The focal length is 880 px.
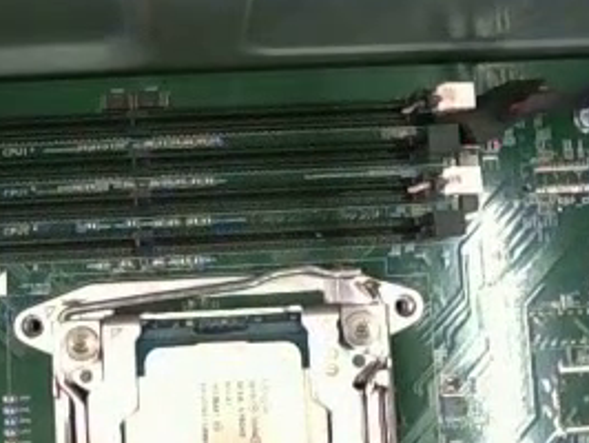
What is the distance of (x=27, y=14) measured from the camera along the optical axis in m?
0.19

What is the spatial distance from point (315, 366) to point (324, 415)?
0.039 ft

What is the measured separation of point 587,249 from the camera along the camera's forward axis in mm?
232

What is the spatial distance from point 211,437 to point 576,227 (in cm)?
10.8

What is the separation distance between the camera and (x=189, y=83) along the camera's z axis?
22.4 centimetres

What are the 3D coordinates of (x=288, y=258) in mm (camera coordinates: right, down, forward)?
(-2, 9, 222)

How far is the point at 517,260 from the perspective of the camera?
23.0 cm

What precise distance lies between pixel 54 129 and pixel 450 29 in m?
0.10

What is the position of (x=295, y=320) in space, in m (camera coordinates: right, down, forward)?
(0.000, 0.024, 0.216)

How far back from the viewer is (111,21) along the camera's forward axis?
19.6 cm

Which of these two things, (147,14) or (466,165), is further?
(466,165)

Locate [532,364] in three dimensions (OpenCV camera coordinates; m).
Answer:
(0.060, 0.036, 0.227)

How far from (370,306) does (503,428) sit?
4.6cm

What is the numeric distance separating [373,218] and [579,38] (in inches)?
2.71

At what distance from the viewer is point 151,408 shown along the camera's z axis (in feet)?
0.68

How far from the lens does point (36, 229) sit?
216 mm

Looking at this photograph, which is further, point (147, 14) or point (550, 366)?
point (550, 366)

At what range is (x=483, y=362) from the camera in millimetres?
226

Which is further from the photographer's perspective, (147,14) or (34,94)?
(34,94)

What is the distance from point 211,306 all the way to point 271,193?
32mm

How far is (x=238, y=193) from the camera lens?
0.22m
